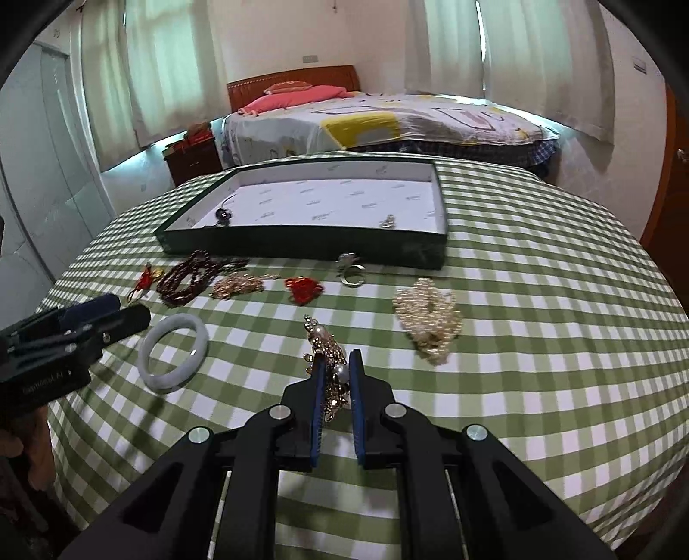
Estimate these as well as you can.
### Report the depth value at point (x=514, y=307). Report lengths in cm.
The depth is 16.8 cm.

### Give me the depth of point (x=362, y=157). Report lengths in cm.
It's about 34.6 cm away.

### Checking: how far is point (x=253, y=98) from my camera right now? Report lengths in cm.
187.1 cm, roughly.

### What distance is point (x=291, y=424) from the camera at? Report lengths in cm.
About 7.1 cm from the camera.

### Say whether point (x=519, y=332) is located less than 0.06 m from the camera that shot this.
no

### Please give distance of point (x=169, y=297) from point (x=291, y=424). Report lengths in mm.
It's about 209 mm.

